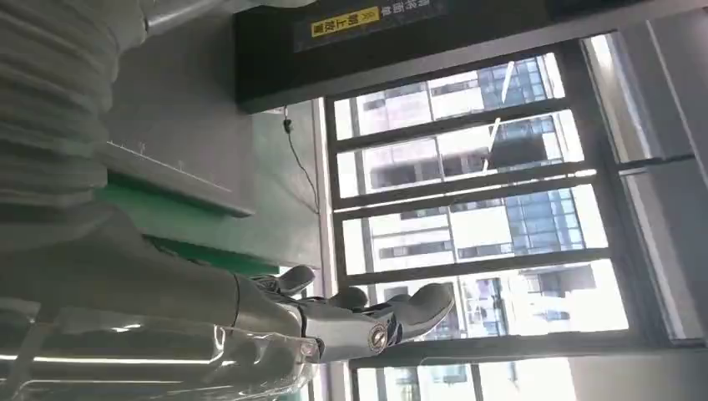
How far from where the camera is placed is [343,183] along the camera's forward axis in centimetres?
335.1

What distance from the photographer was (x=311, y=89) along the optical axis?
0.48m

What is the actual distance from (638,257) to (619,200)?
0.41 metres

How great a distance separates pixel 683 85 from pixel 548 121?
2.711ft

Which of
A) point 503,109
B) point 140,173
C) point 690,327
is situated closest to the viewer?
point 140,173

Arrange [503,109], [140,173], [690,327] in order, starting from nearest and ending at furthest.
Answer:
1. [140,173]
2. [690,327]
3. [503,109]

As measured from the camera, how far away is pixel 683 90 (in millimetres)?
2189

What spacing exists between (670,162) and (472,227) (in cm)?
132.6

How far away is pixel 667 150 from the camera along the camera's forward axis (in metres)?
2.34

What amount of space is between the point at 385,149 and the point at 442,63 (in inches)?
114.96

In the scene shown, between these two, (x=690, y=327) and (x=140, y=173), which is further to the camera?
(x=690, y=327)

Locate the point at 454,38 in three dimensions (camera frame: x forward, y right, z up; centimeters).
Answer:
(42.4, 11.8, 19.5)

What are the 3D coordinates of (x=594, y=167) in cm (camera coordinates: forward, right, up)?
(261.6, 174.8, 26.0)

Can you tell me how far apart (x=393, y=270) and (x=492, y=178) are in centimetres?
109.2

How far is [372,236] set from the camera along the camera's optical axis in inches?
123.42

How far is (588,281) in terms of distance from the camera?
2.48 m

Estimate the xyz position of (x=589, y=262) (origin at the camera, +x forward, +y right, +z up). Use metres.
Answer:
(2.511, 1.643, -0.418)

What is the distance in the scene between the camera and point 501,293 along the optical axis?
2663mm

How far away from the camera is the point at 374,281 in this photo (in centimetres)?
301.8

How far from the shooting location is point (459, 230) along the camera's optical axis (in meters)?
2.90

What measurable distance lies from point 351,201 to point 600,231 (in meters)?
1.92

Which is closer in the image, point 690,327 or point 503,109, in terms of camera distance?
point 690,327

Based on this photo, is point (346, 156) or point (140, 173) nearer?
point (140, 173)
